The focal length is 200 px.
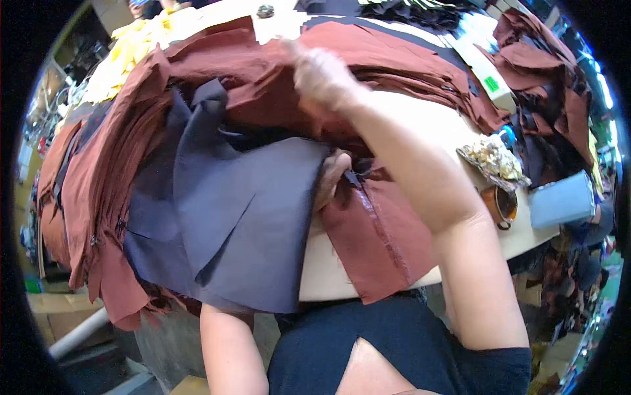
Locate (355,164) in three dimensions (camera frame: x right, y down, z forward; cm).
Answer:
(5.2, -6.7, 31.5)

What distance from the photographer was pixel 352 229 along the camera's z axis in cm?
30.7

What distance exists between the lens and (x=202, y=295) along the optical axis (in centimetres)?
22.7

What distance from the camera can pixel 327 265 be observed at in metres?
0.298

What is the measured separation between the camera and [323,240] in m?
0.306

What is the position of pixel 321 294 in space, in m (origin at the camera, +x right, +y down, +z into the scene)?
(-0.002, 0.134, 0.290)

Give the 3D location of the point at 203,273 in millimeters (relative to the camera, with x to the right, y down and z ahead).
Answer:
(-167, 93, 235)

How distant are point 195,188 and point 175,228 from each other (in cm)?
7.0

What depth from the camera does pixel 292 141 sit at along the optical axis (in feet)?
0.927

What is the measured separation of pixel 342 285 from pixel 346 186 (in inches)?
6.16

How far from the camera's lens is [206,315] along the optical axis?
21.5 cm

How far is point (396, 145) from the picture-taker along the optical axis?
0.185 m

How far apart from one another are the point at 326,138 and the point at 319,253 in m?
0.176

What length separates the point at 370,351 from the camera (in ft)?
0.626

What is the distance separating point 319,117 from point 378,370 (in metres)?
0.326

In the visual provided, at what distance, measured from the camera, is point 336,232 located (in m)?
0.308
